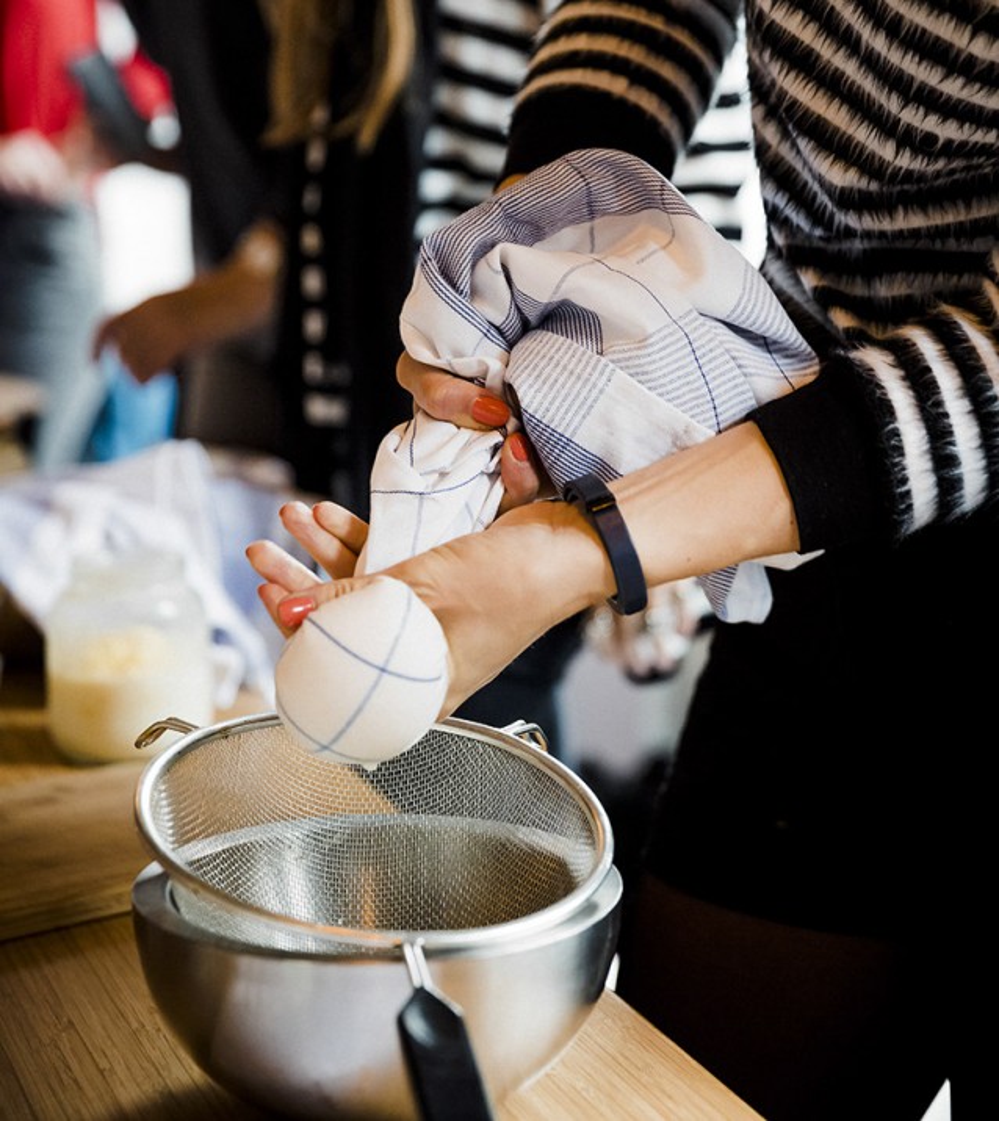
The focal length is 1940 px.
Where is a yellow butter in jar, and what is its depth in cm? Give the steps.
Location: (126, 655)
Endpoints: (94, 761), (155, 551)
Apparent size = sqrt((155 - 94)^2 + (761 - 551)^2) = 219 px
Physical size: about 13.3 cm
Depth = focal length * physical size / apparent size = 1940 * 13.3 / 219 = 117.8 cm
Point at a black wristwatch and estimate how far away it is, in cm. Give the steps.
Location: (611, 540)
Endpoints: (583, 475), (641, 609)
Apparent size = sqrt((641 - 583)^2 + (609 - 475)^2) = 146 px
Physical size: about 6.2 cm
Depth = focal length * physical size / apparent size = 1940 * 6.2 / 146 = 82.4 cm
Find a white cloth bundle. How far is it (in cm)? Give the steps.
Location: (583, 351)
Endpoints: (371, 483), (738, 252)
Apparent size = sqrt((738 - 371)^2 + (483 - 252)^2) = 434 px
Physical size: about 19.5 cm
Depth = focal length * physical size / apparent size = 1940 * 19.5 / 434 = 87.2 cm
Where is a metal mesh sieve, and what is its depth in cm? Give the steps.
Location: (371, 838)
Endpoints: (141, 829), (611, 847)
Apparent size = sqrt((611 - 141)^2 + (847 - 829)^2) = 470 px
Physical size: about 20.7 cm
Depth = focal length * physical size / apparent size = 1940 * 20.7 / 470 = 85.4 cm
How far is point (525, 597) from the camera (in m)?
0.818
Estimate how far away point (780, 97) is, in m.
0.944
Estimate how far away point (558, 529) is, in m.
0.828
